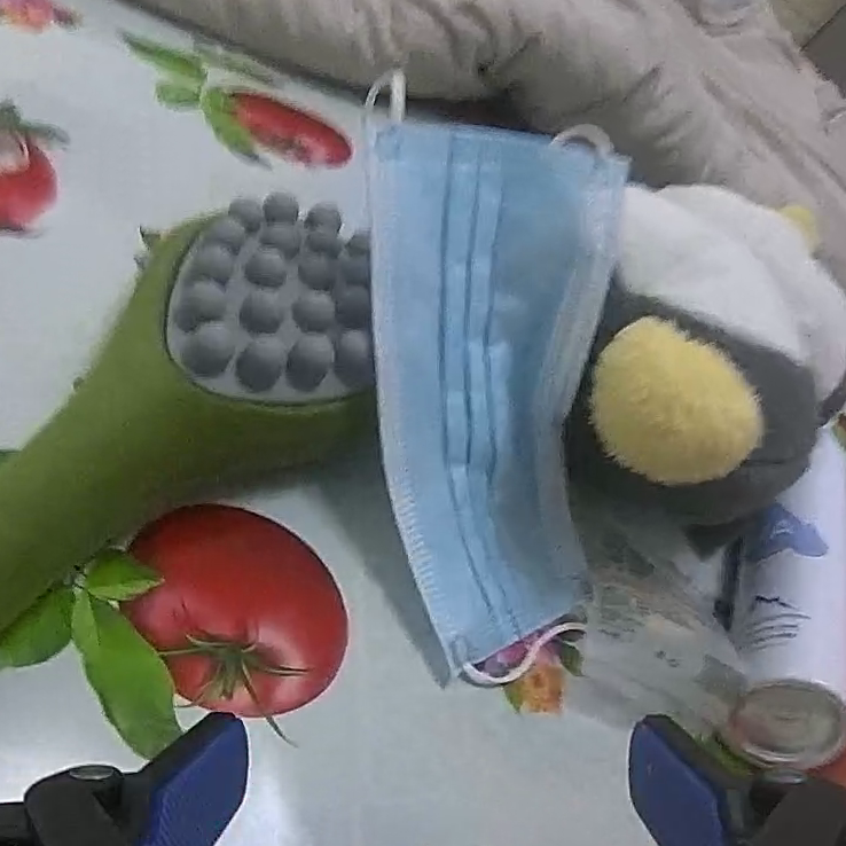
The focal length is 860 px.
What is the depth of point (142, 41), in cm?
35.4
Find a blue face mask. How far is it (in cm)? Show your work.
Location: (492, 228)
Edges: (448, 661), (501, 130)
Apparent size = √((501 − 448)² + (661 − 130)²) = 534 px
True size ≈ 17.2 cm
Depth = focal length × true size / apparent size = 860 × 17.2 / 534 = 27.7 cm
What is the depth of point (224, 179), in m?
0.330
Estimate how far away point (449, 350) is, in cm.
27.7
